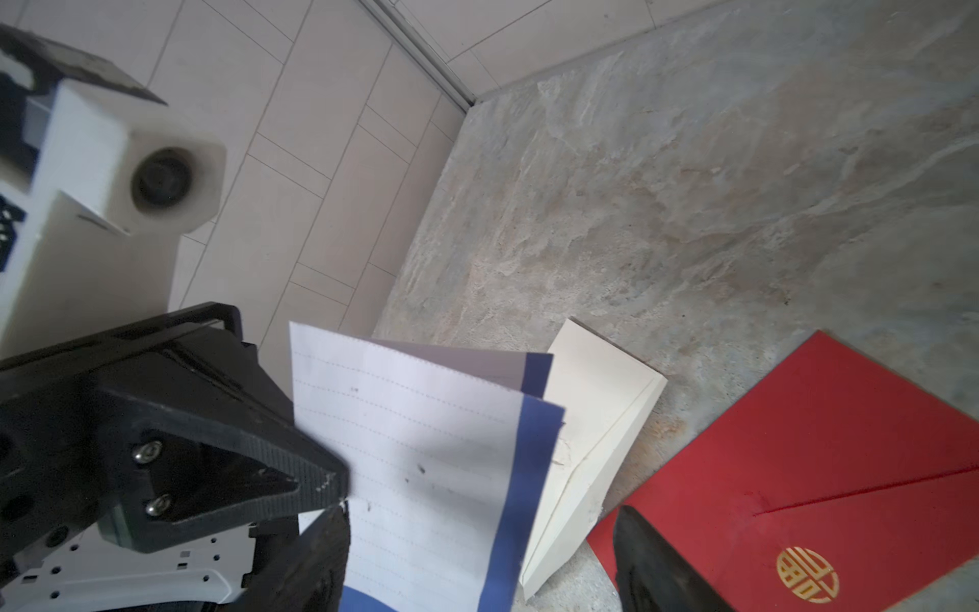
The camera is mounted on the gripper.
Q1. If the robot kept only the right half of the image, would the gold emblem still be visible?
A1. yes

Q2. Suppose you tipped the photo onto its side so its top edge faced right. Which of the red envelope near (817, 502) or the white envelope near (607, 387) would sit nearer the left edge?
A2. the red envelope

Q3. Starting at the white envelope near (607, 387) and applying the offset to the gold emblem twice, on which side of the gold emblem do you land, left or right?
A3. right

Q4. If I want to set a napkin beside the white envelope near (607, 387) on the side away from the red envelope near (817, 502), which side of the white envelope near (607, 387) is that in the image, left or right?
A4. left

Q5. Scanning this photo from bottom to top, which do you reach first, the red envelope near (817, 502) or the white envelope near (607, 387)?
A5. the red envelope

